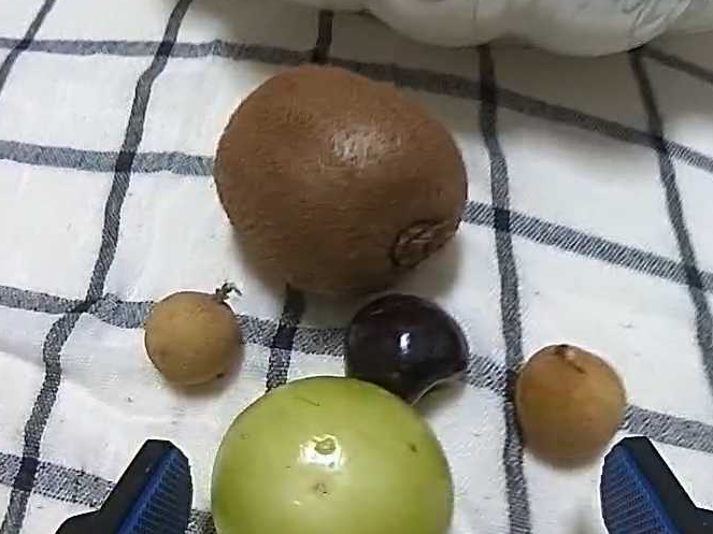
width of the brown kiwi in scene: 6 cm
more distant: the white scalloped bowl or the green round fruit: the white scalloped bowl
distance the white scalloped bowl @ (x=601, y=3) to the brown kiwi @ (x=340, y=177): 9 cm
